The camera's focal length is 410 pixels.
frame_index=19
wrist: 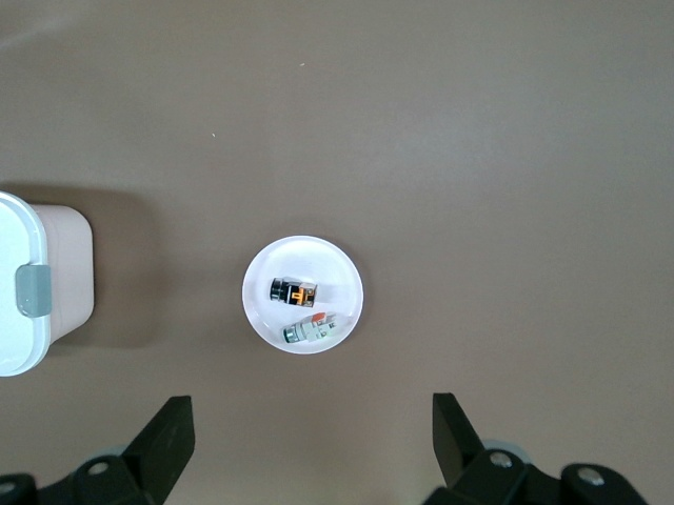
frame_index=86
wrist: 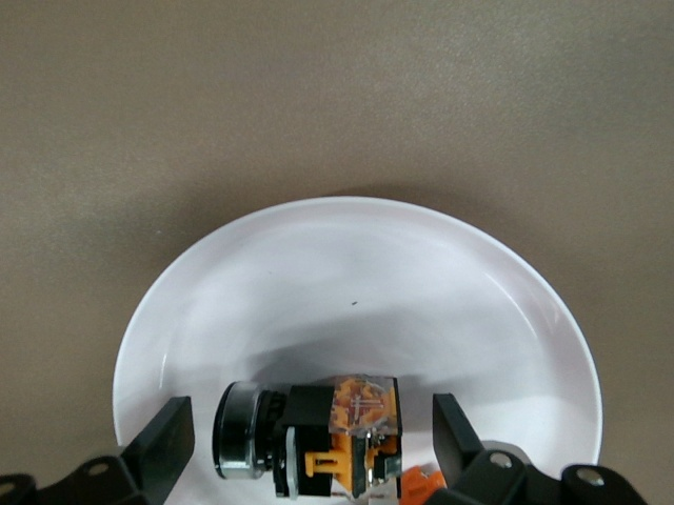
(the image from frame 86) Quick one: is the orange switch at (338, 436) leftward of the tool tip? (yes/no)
no

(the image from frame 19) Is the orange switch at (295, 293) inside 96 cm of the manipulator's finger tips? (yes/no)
yes

